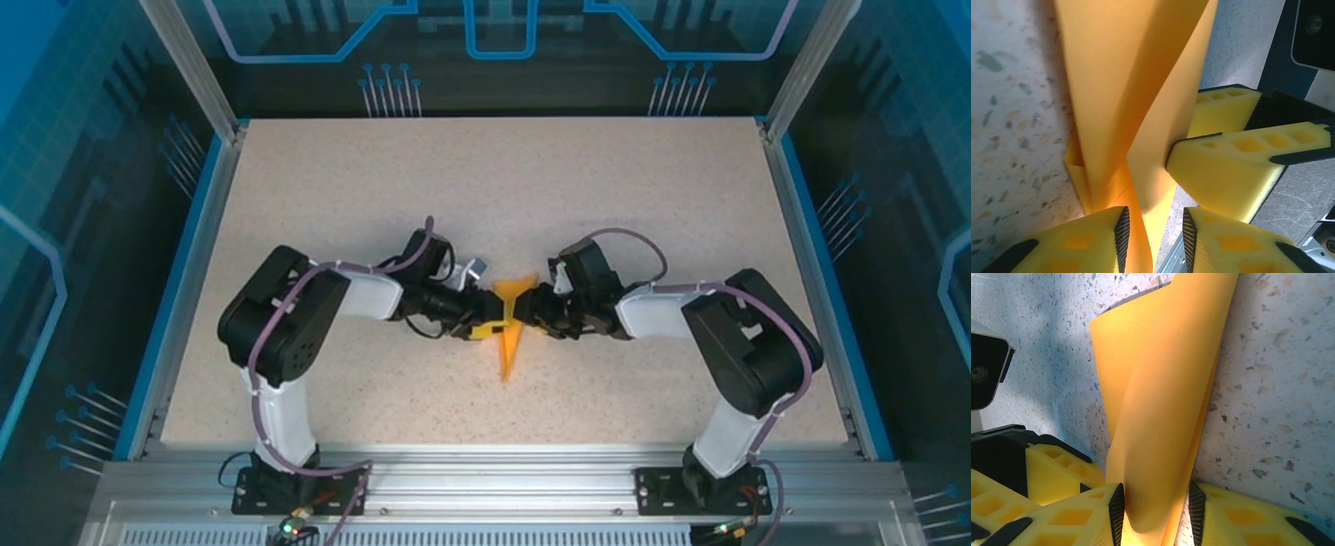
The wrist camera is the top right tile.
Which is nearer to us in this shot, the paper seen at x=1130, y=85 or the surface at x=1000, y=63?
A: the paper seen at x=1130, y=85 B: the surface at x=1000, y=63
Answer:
B
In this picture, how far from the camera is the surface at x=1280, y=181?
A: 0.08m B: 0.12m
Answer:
A
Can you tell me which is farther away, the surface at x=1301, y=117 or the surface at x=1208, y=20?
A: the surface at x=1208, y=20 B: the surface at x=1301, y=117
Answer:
B
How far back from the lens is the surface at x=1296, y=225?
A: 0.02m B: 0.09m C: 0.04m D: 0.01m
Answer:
B
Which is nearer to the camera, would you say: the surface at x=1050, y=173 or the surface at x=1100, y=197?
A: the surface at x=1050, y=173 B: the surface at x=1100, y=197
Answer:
A
